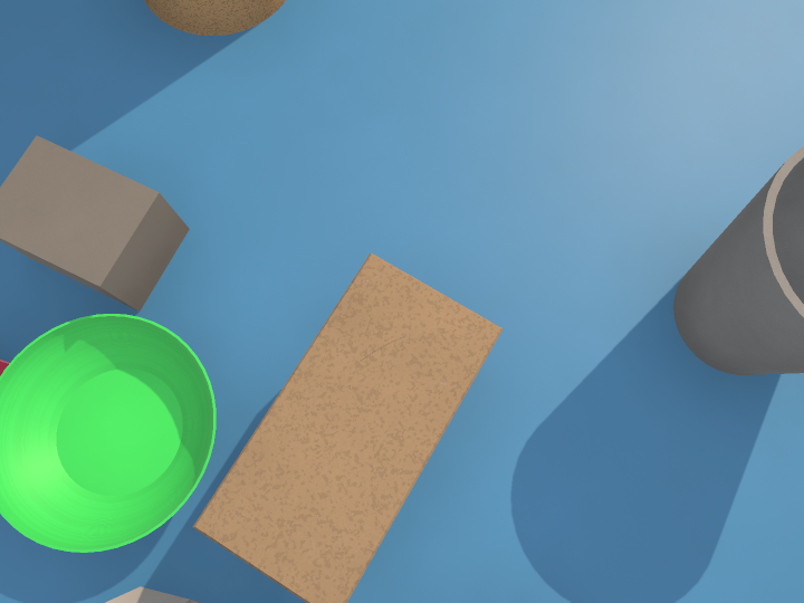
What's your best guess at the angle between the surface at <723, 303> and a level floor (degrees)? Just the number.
83

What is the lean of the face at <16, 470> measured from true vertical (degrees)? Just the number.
44

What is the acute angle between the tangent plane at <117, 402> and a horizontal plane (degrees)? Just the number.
0

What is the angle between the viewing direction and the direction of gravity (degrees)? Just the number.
15

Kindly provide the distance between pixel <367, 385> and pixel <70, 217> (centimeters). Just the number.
14

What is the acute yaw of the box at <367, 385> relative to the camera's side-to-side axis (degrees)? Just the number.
59

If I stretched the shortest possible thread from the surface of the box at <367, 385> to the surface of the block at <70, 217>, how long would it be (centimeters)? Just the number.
9

